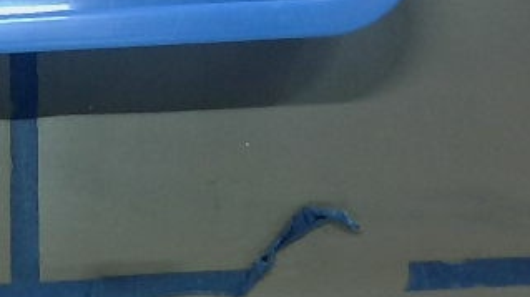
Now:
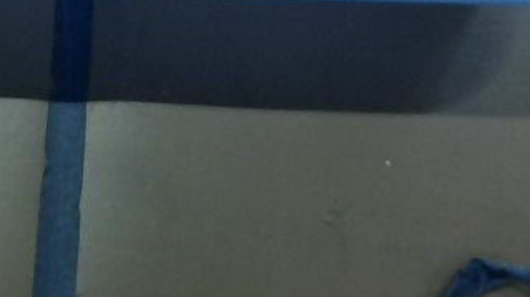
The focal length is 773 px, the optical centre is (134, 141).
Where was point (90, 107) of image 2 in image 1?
[40, 121]
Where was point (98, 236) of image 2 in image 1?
[51, 213]
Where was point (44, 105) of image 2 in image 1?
[7, 123]
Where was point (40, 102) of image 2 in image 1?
[4, 120]
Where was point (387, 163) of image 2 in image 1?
[247, 145]
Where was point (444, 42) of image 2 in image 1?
[288, 51]
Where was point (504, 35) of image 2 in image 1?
[332, 42]
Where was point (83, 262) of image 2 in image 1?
[43, 232]
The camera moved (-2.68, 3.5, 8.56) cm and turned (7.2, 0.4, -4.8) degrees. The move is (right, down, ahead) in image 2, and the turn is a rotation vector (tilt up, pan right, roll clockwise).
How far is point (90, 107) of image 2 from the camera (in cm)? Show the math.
Same point in image 1: (40, 121)
Lens distortion: small
Corrected for the turn = (40, 121) rotated by (-7.2, -0.4, 4.8) degrees = (32, 210)
Disparity in y = 210 - 107 = 103 px
Pixels from centre = 210 - 141 = 69 px
Depth = (focal length * move down - pixels from centre * move ahead) / disparity = (773 * 3.5 - 69 * 8.56) / 103 = (2705.5 - 590.64) / 103 = 2114.86 / 103 = 20.5 cm
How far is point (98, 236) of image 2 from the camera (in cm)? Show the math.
Same point in image 1: (51, 213)
Lens distortion: small
Corrected for the turn = (51, 213) rotated by (-7.2, -0.4, 4.8) degrees = (34, 305)
Disparity in y = 305 - 236 = 69 px
Pixels from centre = 305 - 141 = 164 px
Depth = (focal length * move down - pixels from centre * move ahead) / disparity = (773 * 3.5 - 164 * 8.56) / 69 = (2705.5 - 1403.84) / 69 = 1301.66 / 69 = 18.9 cm
